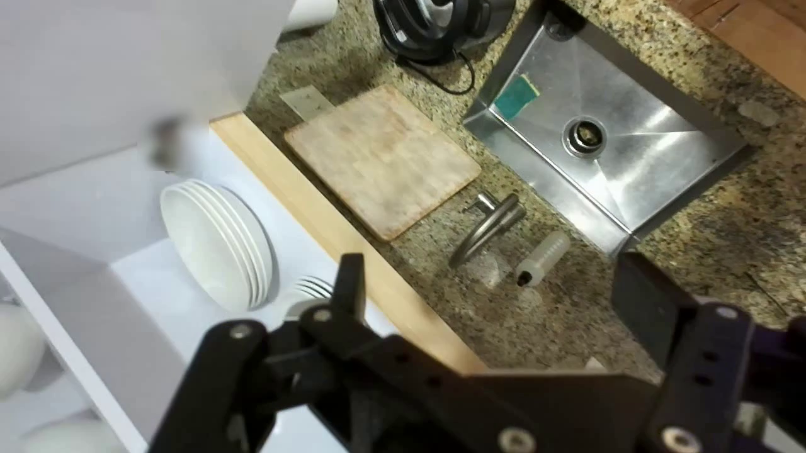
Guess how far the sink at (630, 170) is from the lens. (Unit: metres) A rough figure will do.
1.14m
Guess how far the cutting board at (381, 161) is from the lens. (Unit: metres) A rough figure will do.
1.14m
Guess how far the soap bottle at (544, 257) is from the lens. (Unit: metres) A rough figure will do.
1.09m
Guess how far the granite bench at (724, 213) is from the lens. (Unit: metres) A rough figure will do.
0.91m
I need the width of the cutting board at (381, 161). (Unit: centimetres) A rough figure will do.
38cm
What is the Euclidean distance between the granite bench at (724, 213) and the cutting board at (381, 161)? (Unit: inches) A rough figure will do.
29in
